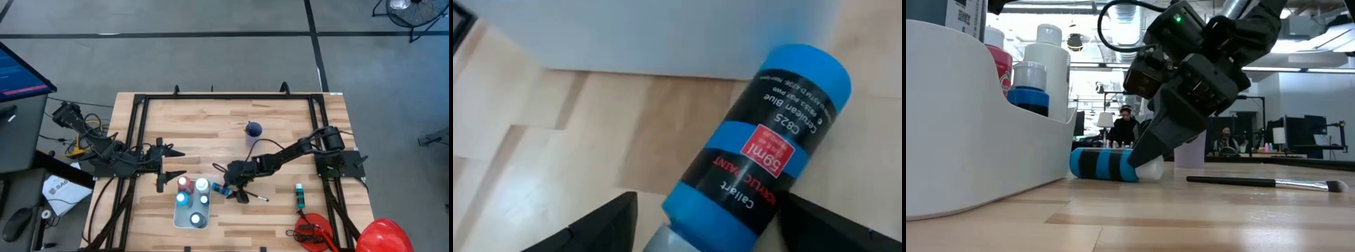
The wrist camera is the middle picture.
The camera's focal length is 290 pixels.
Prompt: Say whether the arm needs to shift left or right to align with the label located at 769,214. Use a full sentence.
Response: Relative to the end effector, the label located at 769,214 falls on the right.

